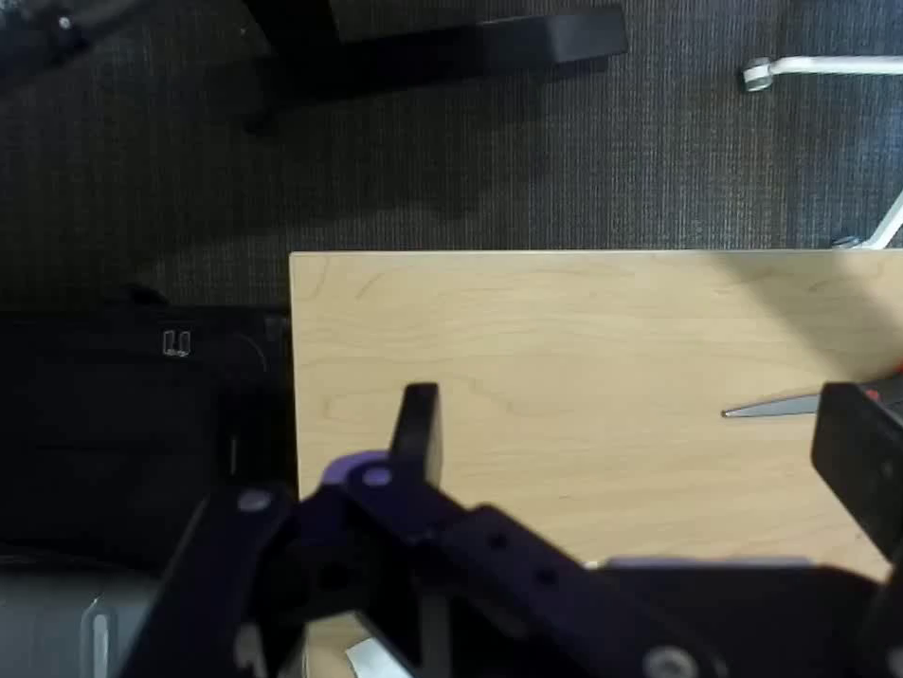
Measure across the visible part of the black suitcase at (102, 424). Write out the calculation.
Physical size ≈ 34.2 cm
Edges: (101, 310), (105, 562)
Size in the image = √((105 - 101)² + (562 - 310)²) = 252 px
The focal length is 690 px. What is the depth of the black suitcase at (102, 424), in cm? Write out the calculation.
Depth = focal length · physical size / size in the image = 690 · 34.2 / 252 = 93.6 cm
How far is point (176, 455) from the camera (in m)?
0.94
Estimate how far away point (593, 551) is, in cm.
47.8
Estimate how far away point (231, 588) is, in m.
0.09
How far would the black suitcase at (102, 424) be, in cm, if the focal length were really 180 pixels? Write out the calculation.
Depth = focal length · physical size / size in the image = 180 · 34.2 / 252 = 24.4 cm
